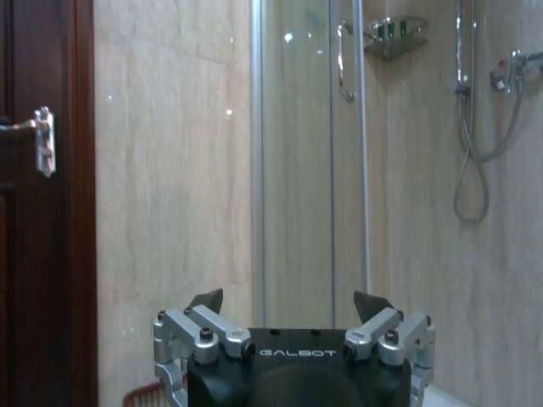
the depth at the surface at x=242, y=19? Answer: Estimated at 99.9 centimeters.
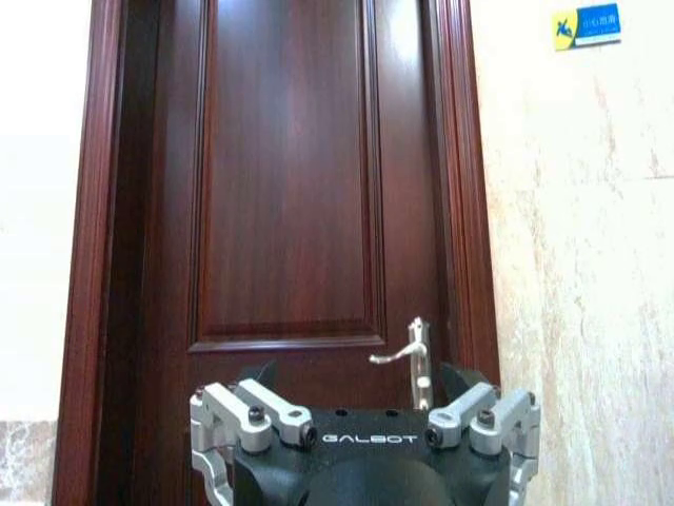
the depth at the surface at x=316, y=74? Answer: Estimated at 79.6 centimeters.
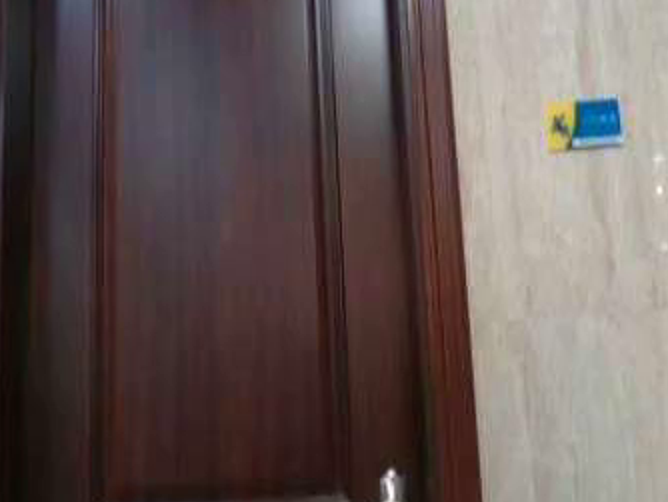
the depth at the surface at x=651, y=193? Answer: Estimated at 105.5 centimeters.
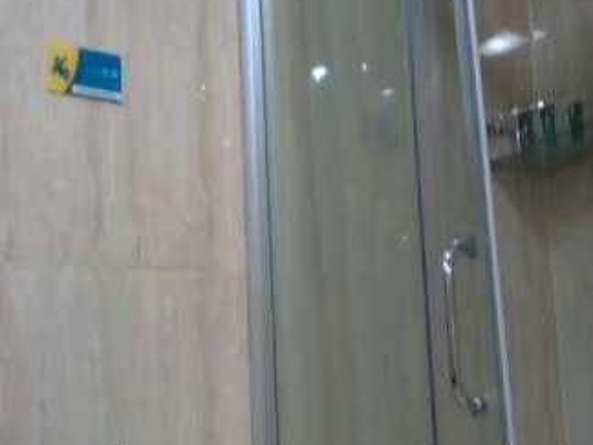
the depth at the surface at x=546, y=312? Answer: Estimated at 143.1 centimeters.
